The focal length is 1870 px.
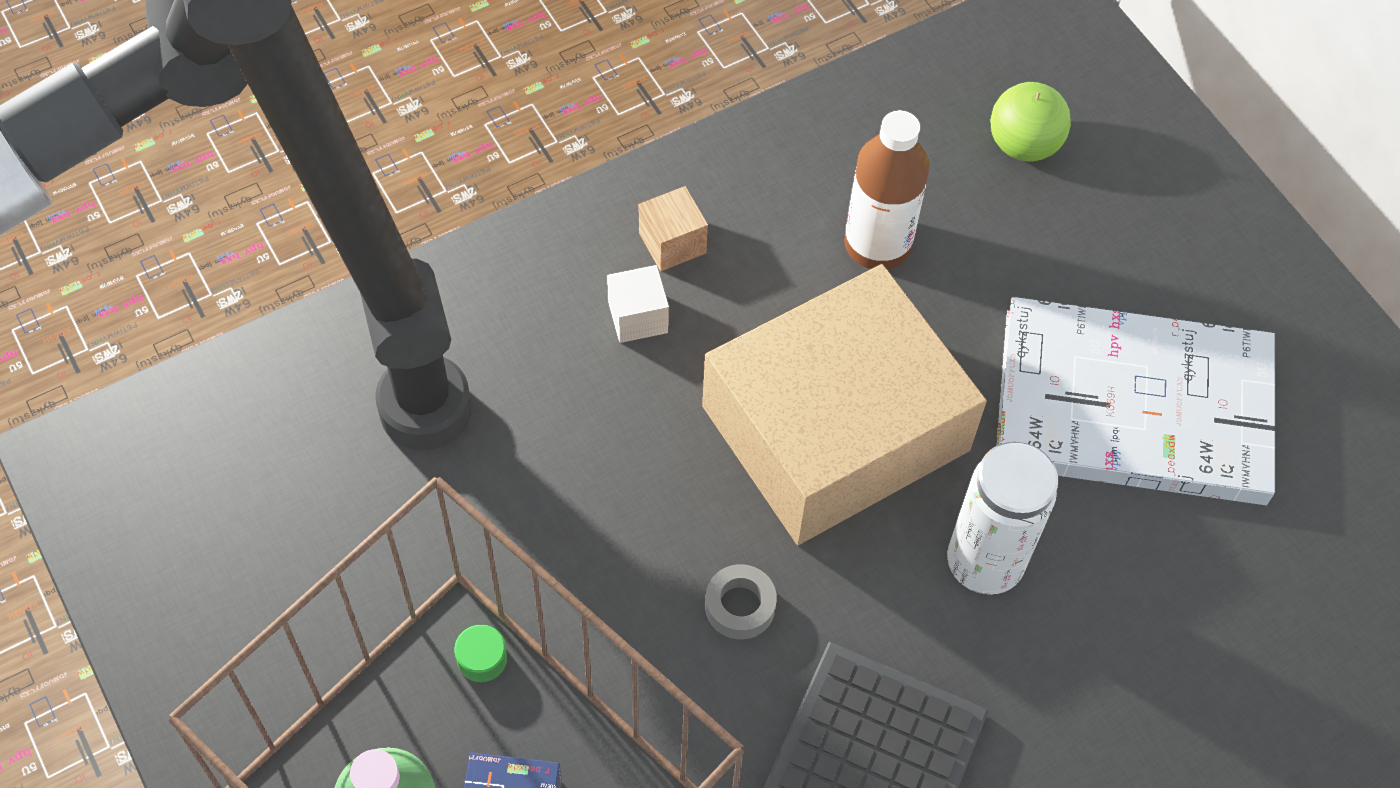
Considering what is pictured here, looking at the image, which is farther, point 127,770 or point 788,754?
point 127,770

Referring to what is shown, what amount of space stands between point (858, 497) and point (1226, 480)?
0.974 ft

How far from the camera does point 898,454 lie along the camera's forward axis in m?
1.434

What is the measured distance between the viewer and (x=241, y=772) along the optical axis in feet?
4.496

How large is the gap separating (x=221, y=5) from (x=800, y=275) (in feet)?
2.245

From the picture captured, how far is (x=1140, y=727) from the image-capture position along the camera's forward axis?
55.52 inches

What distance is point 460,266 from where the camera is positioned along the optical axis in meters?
1.594

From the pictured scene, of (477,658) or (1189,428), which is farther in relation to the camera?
(1189,428)

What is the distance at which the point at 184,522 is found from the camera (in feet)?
4.830

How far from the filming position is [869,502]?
1.486 m

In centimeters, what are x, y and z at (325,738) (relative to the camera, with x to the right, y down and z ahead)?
(-27.8, 25.6, 139.0)

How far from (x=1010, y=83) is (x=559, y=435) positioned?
0.541 meters

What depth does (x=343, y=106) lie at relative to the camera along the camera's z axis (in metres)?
2.841

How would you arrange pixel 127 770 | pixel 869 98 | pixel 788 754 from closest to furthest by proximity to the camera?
pixel 788 754
pixel 869 98
pixel 127 770

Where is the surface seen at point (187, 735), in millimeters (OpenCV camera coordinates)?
(-331, 221, 1209)

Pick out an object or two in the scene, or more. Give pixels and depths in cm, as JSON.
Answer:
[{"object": "box", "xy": [841, 402], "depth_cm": 144.0}, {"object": "cube", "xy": [638, 303], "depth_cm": 153.2}]

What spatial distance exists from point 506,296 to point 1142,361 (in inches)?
20.97

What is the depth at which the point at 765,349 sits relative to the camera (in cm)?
146.2
